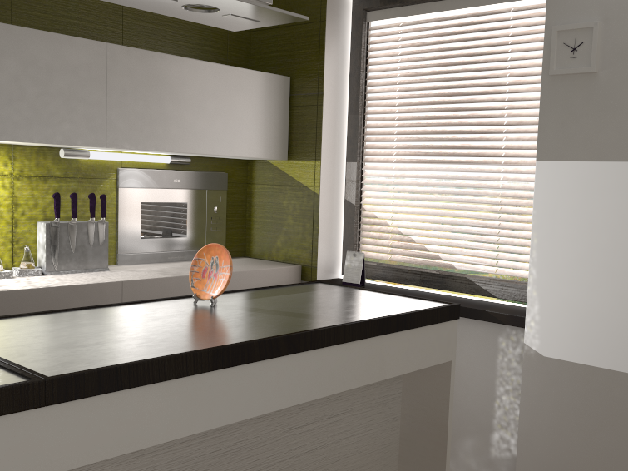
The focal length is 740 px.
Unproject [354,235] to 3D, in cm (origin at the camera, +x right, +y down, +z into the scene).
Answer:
(21, 0, 385)

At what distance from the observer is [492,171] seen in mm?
3306

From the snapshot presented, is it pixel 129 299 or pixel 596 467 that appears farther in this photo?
pixel 129 299

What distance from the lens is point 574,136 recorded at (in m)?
2.73

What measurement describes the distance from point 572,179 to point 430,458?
1158 millimetres

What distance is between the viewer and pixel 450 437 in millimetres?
2529

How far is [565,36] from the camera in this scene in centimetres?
273

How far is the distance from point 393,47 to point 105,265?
1.74 metres

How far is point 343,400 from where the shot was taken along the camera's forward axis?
2414 millimetres

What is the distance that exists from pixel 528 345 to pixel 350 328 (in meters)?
1.11

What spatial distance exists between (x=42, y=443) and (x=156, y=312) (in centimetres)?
76

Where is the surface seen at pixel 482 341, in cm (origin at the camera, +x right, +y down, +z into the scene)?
(73, 46, 315)

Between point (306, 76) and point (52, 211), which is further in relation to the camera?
point (306, 76)

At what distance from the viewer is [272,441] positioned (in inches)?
86.1

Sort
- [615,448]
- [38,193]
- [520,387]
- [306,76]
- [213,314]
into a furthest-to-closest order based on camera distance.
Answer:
[306,76] → [38,193] → [520,387] → [615,448] → [213,314]

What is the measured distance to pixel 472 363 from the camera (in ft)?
10.5

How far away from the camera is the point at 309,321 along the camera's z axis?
6.94 feet

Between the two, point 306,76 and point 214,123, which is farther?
point 306,76

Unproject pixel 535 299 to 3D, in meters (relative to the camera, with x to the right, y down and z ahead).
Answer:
(0.87, 0.25, 2.85)

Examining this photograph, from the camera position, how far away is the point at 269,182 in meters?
4.04

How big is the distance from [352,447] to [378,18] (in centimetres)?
220

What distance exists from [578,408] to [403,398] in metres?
0.69

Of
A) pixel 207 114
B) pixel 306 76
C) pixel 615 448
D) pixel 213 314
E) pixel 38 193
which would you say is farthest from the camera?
pixel 306 76
